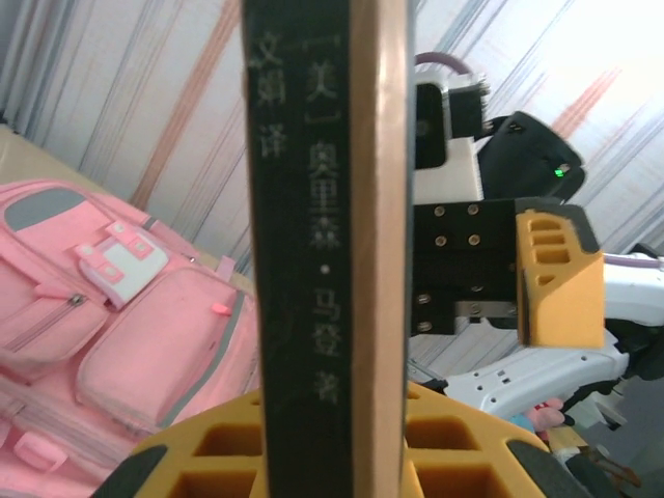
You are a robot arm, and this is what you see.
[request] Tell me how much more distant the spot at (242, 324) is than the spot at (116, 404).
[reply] 14.3 cm
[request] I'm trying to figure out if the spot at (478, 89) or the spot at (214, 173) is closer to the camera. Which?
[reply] the spot at (478, 89)
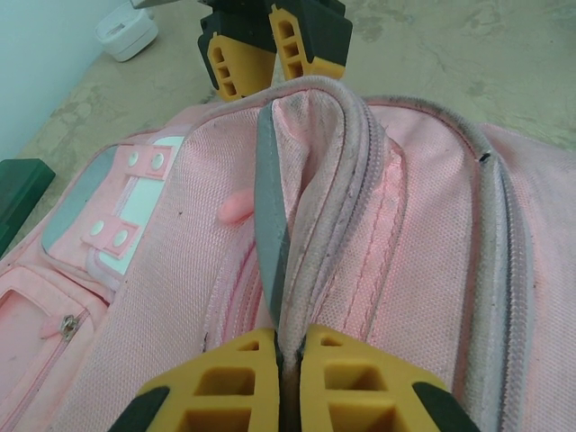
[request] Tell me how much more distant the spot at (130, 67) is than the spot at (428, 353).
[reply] 43.7 cm
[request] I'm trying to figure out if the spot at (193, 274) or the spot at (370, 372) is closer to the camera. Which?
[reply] the spot at (370, 372)
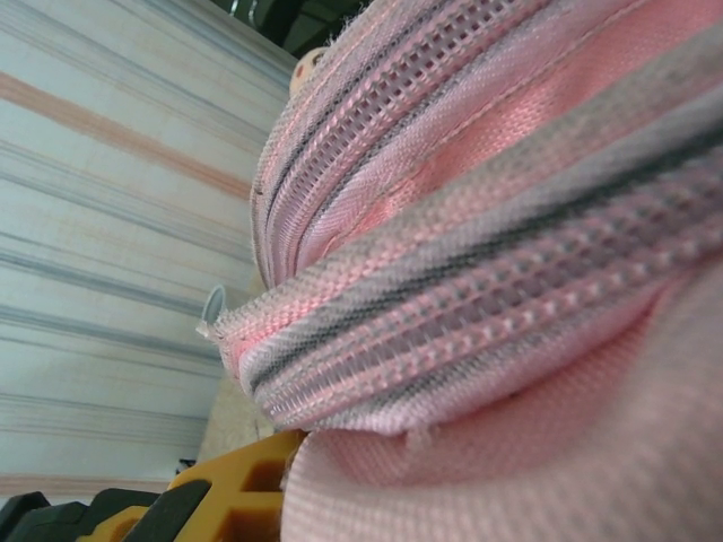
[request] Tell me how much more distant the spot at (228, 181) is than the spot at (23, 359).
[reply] 16.4 cm
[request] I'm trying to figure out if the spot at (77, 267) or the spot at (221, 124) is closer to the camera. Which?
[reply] the spot at (77, 267)
